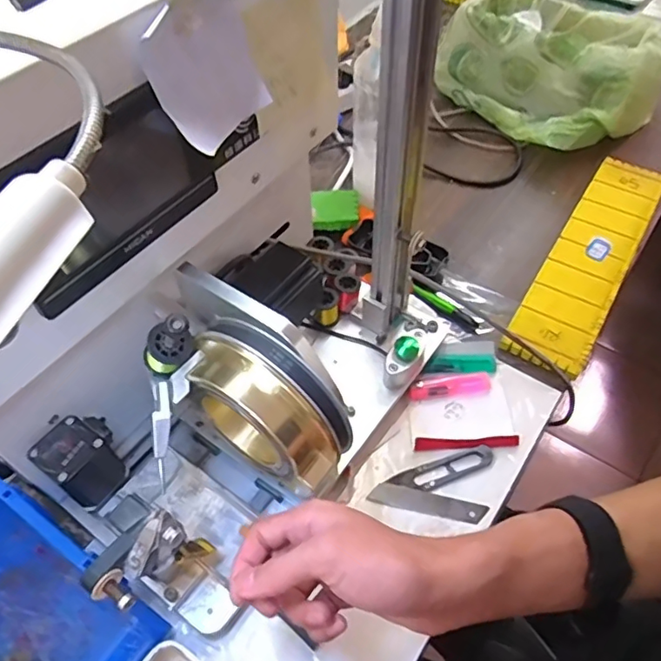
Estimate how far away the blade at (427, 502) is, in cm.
47.4
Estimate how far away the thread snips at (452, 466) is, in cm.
49.0
